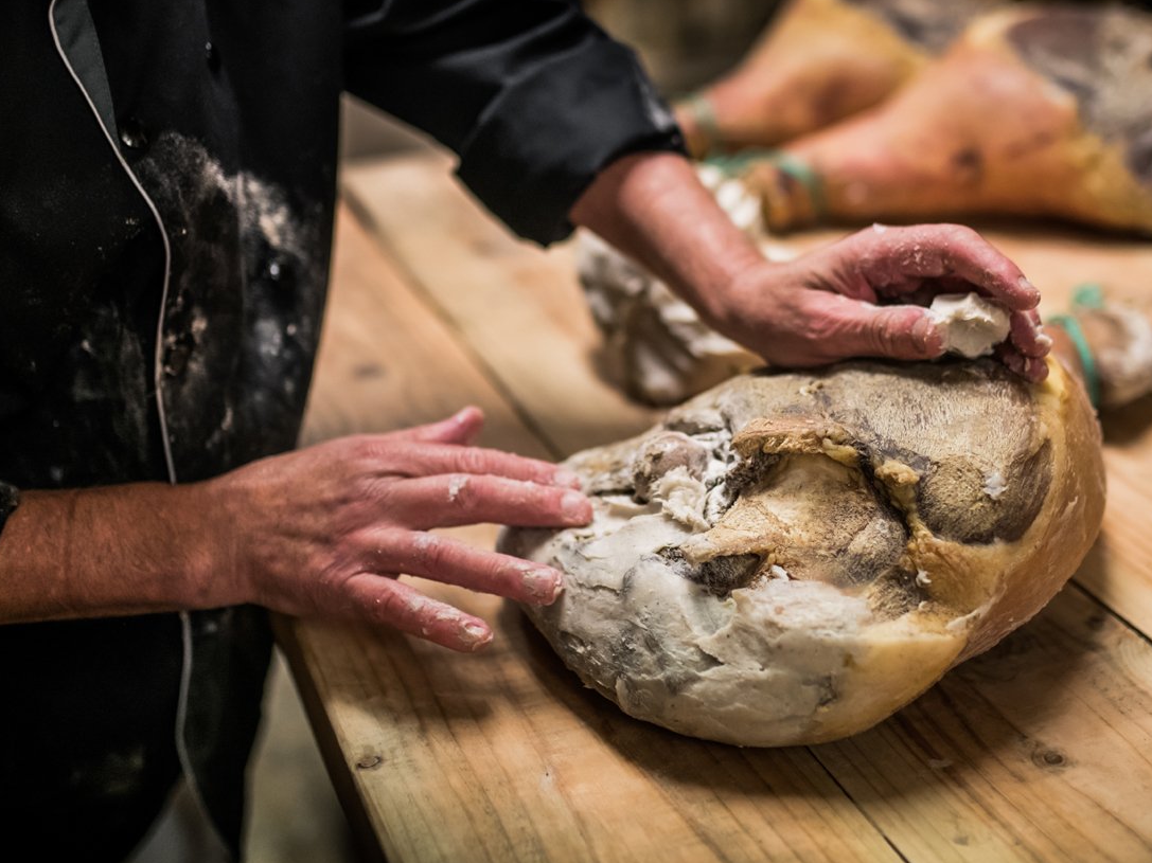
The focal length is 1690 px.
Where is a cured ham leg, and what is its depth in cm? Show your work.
Pixel: (821, 544)
Opposite edges: (545, 635), (1098, 454)
Size in pixels = sqrt((1098 - 545)^2 + (635 - 454)^2) = 582 px
Physical size ≈ 29.0 cm
Distance = focal length * physical size / size in pixels = 1690 * 29.0 / 582 = 84.2 cm
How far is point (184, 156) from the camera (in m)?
0.89
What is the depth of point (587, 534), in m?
0.88
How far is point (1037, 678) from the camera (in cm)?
88.6
